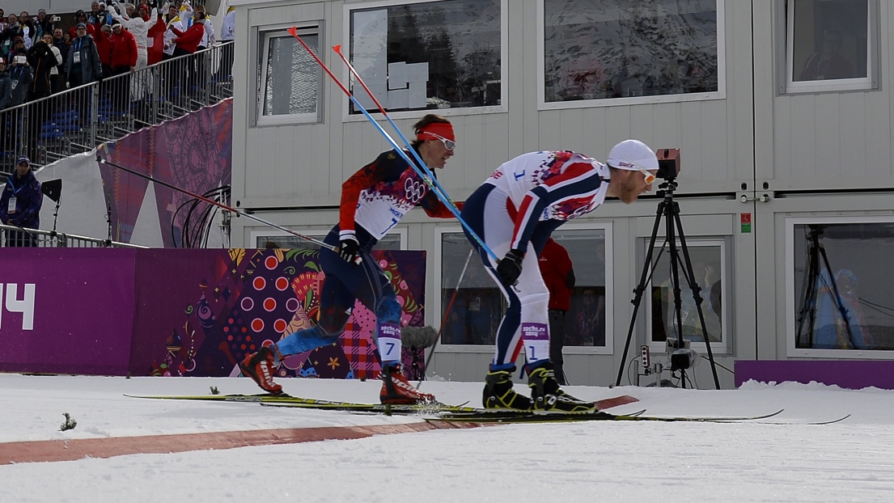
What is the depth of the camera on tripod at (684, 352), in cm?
849.2
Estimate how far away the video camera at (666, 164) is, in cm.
873.8
